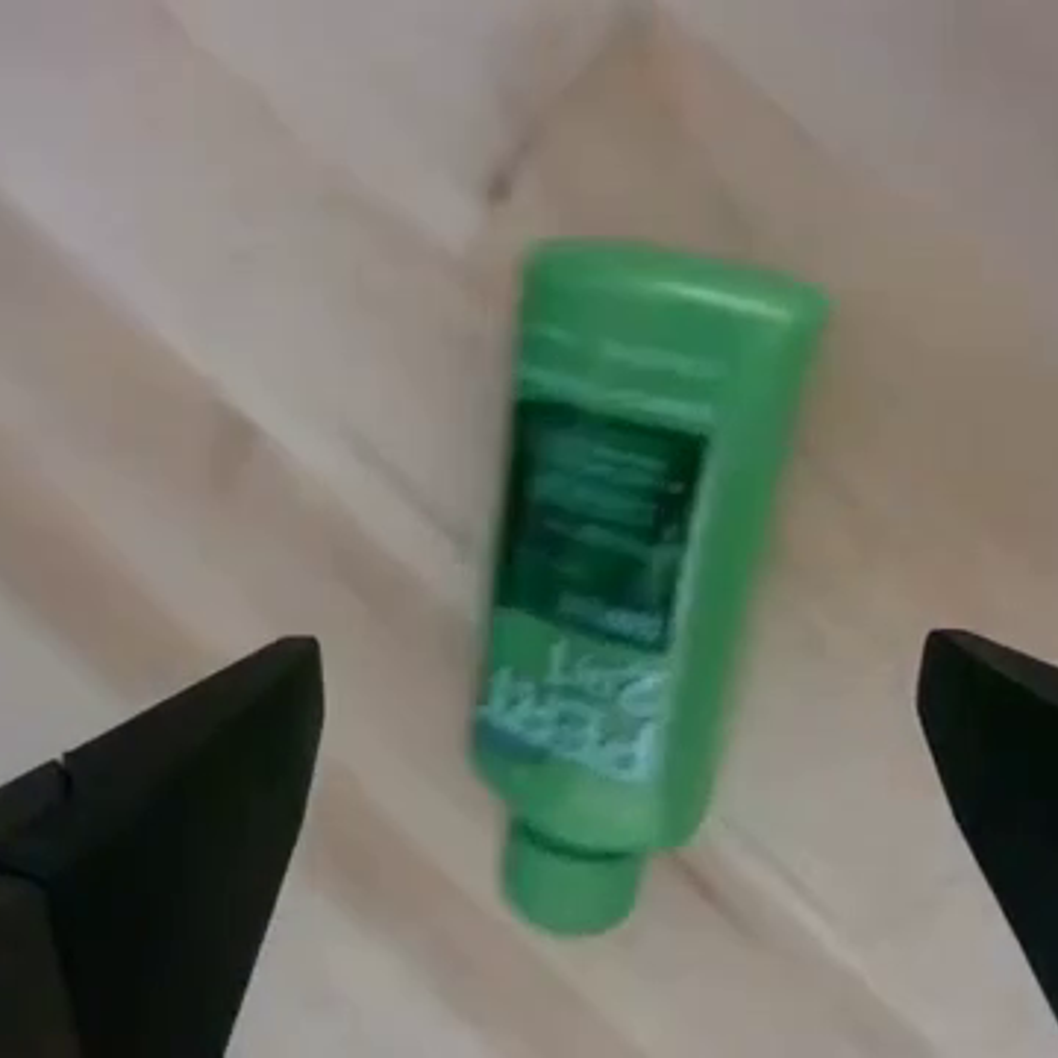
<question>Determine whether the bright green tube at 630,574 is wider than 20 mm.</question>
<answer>Yes.</answer>
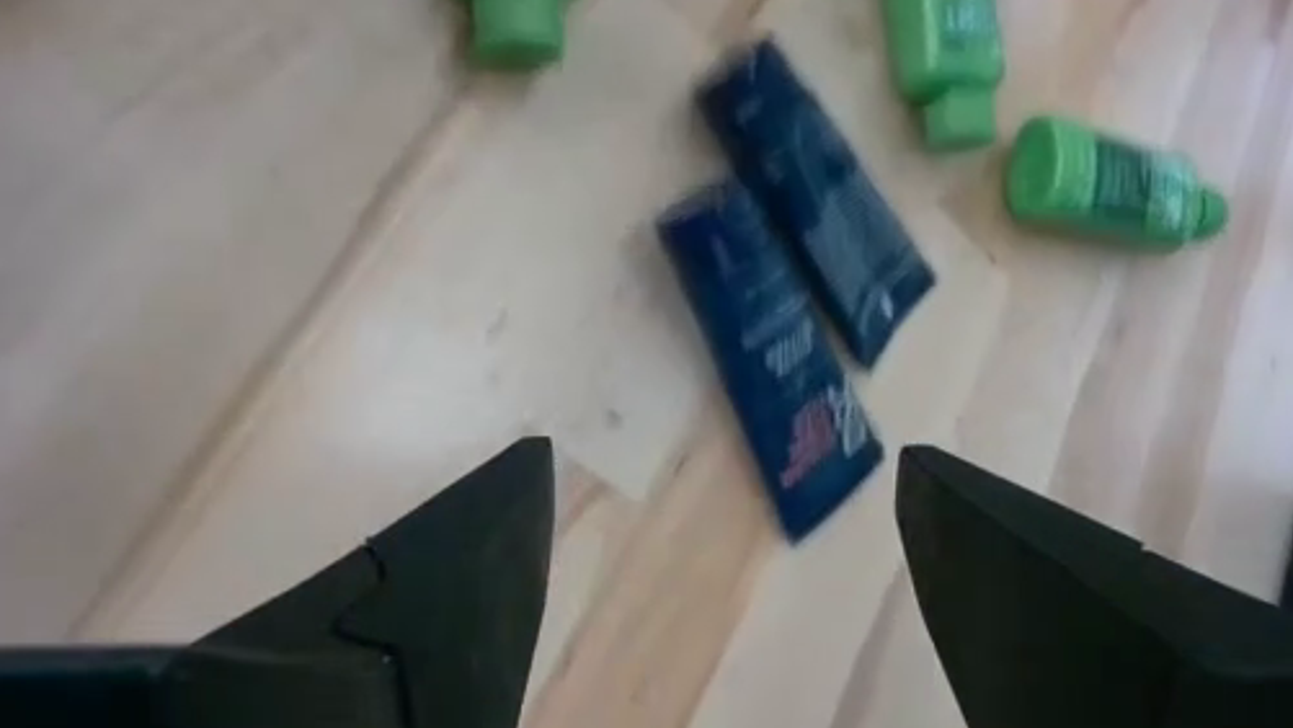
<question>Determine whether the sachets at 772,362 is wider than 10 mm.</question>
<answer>Yes.</answer>
